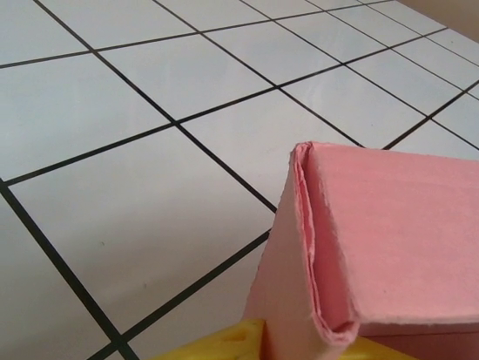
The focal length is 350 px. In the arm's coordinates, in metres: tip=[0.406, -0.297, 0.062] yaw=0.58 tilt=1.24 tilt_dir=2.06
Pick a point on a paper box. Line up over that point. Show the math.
Paper box: pixel (424, 254)
Spot straight below the gripper: (282, 336)
Gap right in the picture ≈ 0.012 m
Gap up in the picture ≈ -0.007 m (measured parallel to the ground, though from here the point appears above the landing spot)
Picture right, in the arm's axes = (cos(yaw), sin(yaw)) = (cos(0.58), sin(0.58)) = (0.836, 0.548)
Picture up, in the arm's axes = (-sin(yaw), cos(yaw)) = (-0.548, 0.836)
Move = gap right × picture right + gap up × picture up = 0.012 × (0.836, 0.548) + (-0.007) × (-0.548, 0.836) = (0.014, 0.001) m
Goal = tip + move = (0.406, -0.297) + (0.014, 0.001) = (0.420, -0.296) m
Distance to move = √(0.014² + 0.001²) = 0.014 m
Lined up before moving (within 0.02 m)? 0.014 < 0.02, so yes
